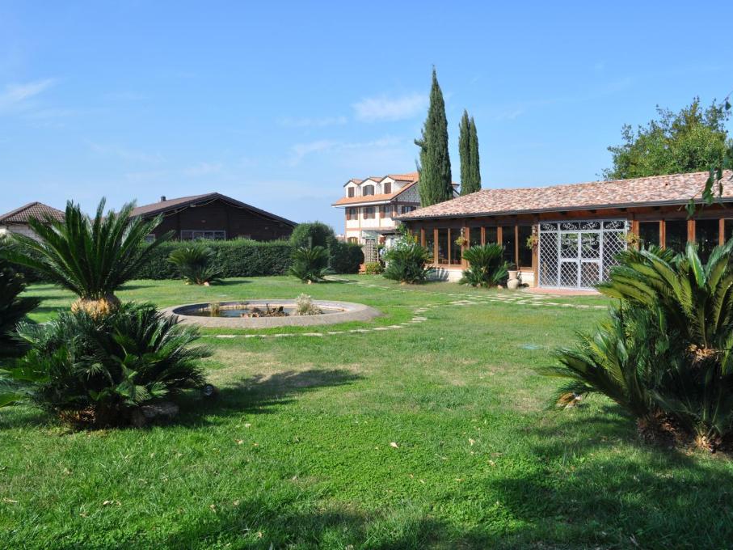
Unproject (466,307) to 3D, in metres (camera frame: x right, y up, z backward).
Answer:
(2.54, -0.83, -15.61)

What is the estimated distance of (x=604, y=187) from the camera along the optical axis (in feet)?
78.6

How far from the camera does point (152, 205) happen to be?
4227 cm

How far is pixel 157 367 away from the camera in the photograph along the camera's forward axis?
17.5 feet

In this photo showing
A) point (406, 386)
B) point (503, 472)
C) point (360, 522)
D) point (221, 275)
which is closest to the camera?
point (360, 522)

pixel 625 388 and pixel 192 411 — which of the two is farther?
pixel 192 411

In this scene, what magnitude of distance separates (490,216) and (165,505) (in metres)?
21.9

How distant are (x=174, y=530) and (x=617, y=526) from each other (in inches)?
95.5

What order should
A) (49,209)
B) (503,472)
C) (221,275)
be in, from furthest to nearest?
1. (49,209)
2. (221,275)
3. (503,472)

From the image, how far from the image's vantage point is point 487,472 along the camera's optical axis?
419cm

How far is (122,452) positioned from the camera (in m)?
4.54

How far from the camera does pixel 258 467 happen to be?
4280mm

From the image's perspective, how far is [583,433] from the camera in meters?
5.08

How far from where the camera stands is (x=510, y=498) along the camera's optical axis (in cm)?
378

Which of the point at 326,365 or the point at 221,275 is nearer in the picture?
the point at 326,365

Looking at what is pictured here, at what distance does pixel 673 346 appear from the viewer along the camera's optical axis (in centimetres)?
456

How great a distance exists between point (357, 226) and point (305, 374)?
61429mm

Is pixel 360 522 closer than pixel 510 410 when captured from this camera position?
Yes

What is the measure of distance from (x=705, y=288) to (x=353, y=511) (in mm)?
2932

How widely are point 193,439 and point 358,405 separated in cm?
169

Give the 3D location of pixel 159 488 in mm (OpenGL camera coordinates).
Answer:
(-1316, -1360, -3895)

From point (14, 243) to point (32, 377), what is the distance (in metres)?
4.04

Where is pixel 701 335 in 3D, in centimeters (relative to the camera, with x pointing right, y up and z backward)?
(245, -44, -450)
